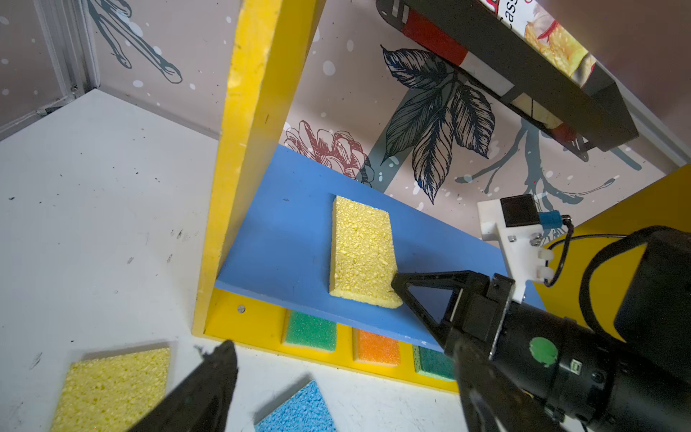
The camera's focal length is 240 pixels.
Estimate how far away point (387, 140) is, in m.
0.540
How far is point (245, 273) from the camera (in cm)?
21.2
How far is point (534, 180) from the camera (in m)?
0.598
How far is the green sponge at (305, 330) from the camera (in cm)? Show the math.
Physical size ≈ 7.1 cm
Edges: (284, 327), (336, 335)
Size in the image = sqrt((336 - 284)^2 + (335 - 327)^2) = 53 px
Distance from the camera = focal length * physical size / size in the image = 240 * 7.1 / 53 = 32.2 cm
